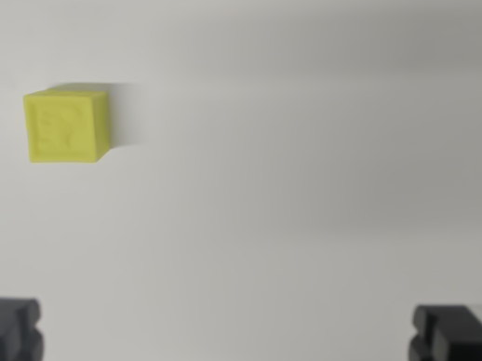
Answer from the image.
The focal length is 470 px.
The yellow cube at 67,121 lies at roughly 38.3 cm from the camera.
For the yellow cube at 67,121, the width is 6.5 cm.
